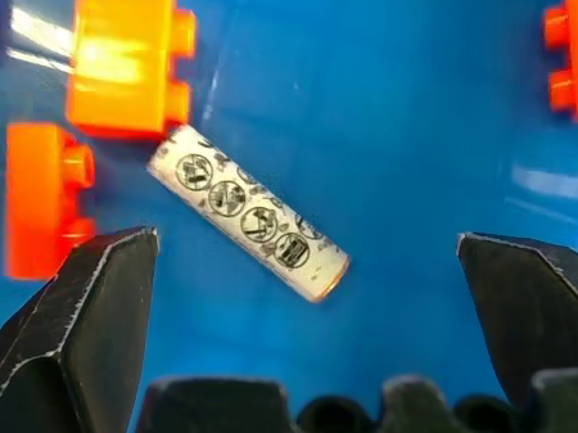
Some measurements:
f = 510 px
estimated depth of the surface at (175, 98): 10.8 cm.
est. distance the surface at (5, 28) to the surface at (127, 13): 3.4 cm.
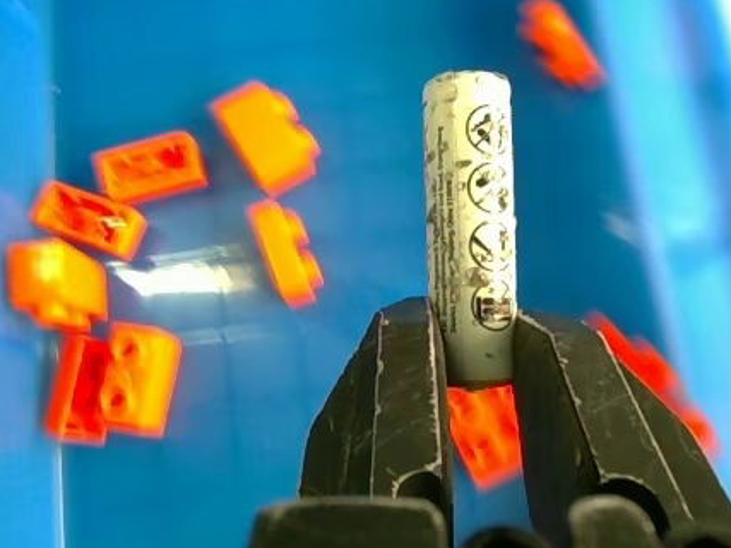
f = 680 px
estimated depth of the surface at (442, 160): 10.6 cm.
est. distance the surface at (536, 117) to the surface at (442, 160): 14.7 cm.
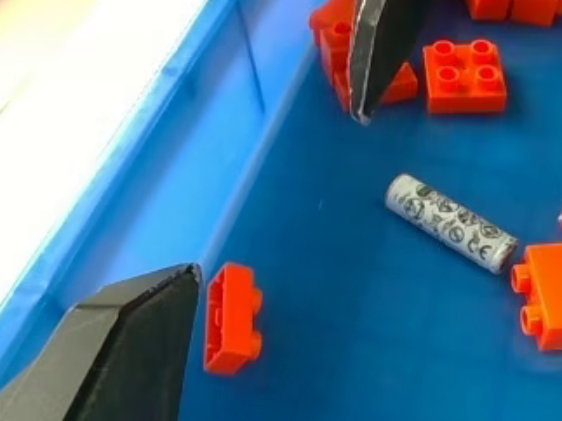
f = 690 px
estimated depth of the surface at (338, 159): 25.0 cm.
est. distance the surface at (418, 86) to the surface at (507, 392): 12.9 cm.
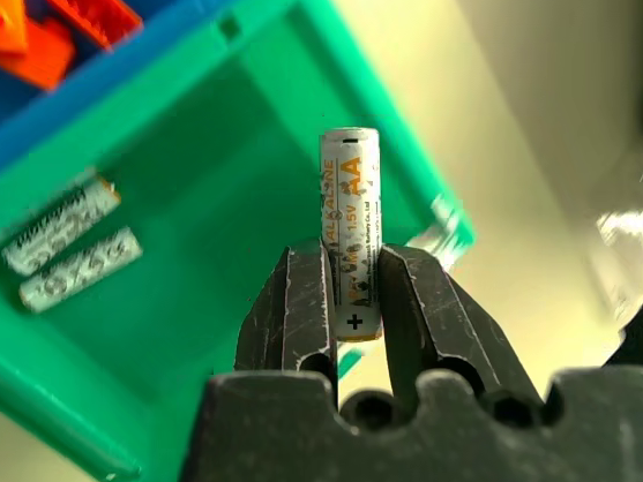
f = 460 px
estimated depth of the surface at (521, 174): 26.8 cm.
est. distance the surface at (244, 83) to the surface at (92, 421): 14.7 cm.
